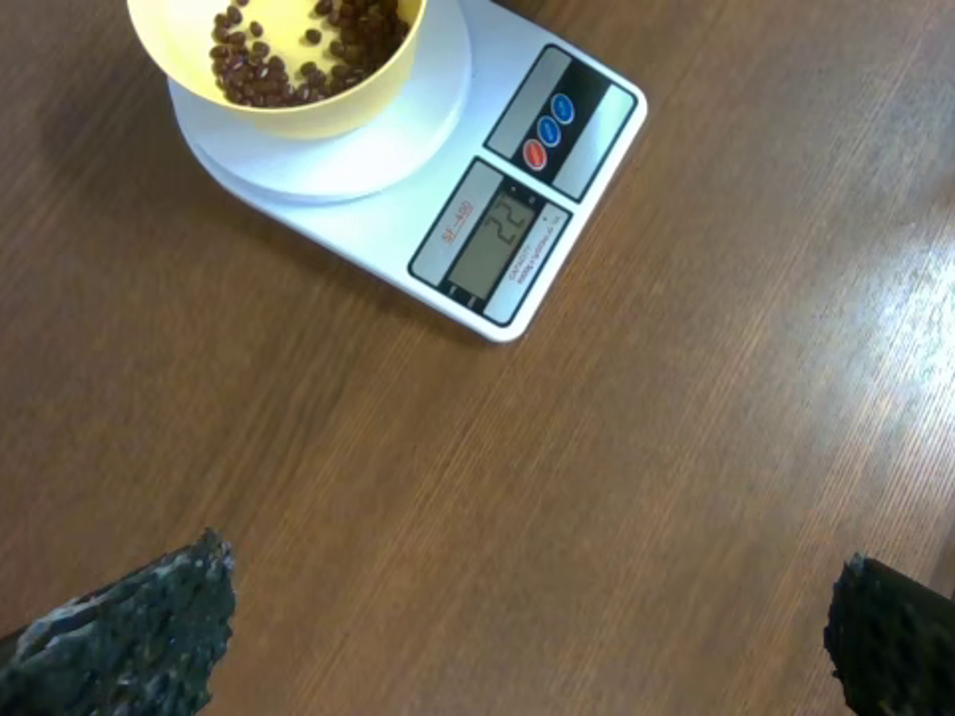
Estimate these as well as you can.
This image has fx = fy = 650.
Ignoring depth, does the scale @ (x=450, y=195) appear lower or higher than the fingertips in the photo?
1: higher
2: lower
1
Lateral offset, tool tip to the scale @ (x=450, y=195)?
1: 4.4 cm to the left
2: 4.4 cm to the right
1
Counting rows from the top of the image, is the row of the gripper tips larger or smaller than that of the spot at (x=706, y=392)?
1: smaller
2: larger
2
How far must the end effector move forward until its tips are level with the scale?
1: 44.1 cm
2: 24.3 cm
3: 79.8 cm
2
